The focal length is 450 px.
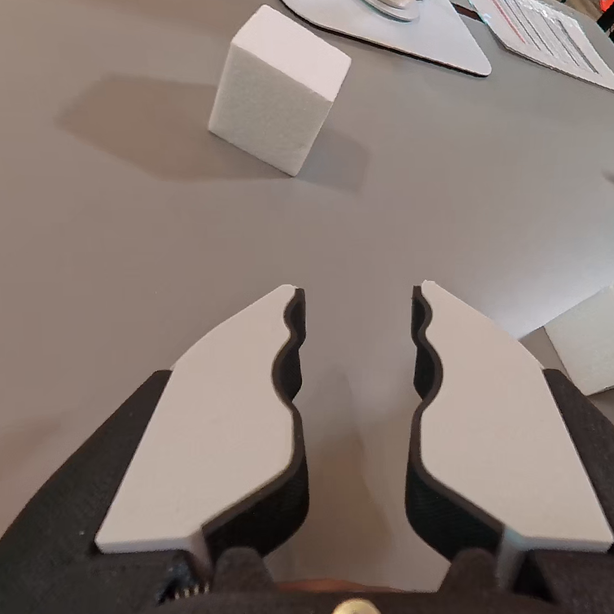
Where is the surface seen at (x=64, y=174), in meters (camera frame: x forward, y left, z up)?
(0.198, 0.093, 0.052)

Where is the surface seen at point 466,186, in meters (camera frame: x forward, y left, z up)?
(0.312, -0.116, 0.085)

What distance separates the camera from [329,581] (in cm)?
15.0

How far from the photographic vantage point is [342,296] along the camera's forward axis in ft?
0.71

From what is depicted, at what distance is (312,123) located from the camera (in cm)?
22.1

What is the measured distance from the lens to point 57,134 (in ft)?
0.68

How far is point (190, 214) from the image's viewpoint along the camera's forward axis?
0.692 feet

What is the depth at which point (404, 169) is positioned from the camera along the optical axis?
11.53 inches

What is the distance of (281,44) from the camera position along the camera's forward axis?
218 millimetres

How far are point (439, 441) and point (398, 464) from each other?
0.385 feet

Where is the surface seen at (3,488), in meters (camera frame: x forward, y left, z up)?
(0.137, 0.082, -0.051)

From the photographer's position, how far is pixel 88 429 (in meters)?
0.15

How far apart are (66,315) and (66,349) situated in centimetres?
1.3

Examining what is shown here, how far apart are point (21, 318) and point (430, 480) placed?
14.8 cm

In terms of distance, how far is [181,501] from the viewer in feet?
0.23
